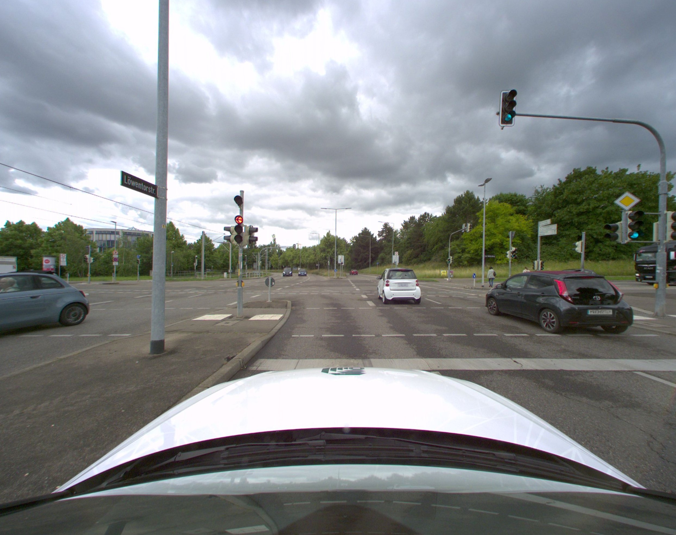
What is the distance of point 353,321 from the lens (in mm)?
7562

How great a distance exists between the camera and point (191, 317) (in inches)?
331

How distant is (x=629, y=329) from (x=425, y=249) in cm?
6833

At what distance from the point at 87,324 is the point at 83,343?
2.51m

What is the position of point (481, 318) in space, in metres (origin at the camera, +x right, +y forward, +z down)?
(4.31, 7.84, 1.51)

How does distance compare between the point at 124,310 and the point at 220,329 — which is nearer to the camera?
the point at 220,329

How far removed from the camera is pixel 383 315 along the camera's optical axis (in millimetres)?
8520

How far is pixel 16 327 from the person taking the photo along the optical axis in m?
6.32

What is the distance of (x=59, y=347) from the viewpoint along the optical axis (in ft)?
17.6

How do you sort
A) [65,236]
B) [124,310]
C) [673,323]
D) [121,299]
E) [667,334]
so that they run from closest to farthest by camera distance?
[667,334]
[673,323]
[124,310]
[121,299]
[65,236]

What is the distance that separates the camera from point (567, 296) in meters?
5.75

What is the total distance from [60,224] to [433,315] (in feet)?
249

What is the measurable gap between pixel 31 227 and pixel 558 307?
8613cm

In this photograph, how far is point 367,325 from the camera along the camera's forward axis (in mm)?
7033

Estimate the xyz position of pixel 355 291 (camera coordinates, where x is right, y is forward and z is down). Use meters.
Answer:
(1.20, 17.58, 1.61)

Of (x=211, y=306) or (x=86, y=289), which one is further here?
(x=211, y=306)

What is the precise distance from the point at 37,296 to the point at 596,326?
1309 centimetres

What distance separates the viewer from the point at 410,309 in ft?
31.9

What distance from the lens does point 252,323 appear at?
719 cm

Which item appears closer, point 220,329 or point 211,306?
point 220,329

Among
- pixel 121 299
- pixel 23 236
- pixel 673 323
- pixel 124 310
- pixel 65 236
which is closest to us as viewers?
pixel 673 323

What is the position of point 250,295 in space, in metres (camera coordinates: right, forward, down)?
(-5.19, 15.65, 1.61)

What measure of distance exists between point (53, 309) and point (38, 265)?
2645 inches
